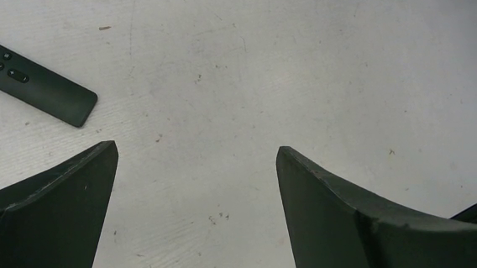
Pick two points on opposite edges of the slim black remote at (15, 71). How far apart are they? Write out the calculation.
Actual size ≈ 3.7 cm
Endpoints: (5, 91), (23, 56)
Size in pixels = √((23 − 5)² + (91 − 56)²) = 39 px
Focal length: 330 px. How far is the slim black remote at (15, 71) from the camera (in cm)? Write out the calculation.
Depth = focal length × actual size ÷ size in pixels = 330 × 3.7 ÷ 39 = 31.3 cm
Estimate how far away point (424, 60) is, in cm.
45.6
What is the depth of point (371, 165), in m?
0.40
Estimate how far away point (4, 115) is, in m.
0.31
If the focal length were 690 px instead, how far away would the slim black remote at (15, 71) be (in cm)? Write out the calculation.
Depth = focal length × actual size ÷ size in pixels = 690 × 3.7 ÷ 39 = 65.5 cm
